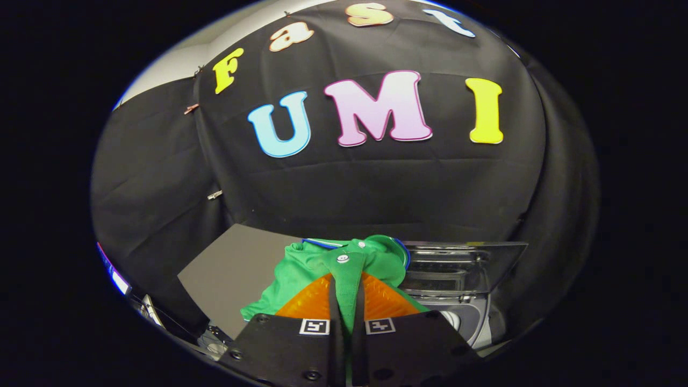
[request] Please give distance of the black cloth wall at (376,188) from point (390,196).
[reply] 7.4 centimetres
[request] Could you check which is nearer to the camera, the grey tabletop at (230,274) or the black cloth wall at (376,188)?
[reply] the grey tabletop
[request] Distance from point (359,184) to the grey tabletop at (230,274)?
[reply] 61.4 centimetres
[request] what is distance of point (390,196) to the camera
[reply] 74.1 centimetres
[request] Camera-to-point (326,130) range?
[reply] 64.9 centimetres
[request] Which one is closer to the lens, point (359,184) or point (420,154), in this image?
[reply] point (420,154)
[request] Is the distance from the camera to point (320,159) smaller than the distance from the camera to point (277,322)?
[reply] no
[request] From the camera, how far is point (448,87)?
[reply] 42.6 centimetres
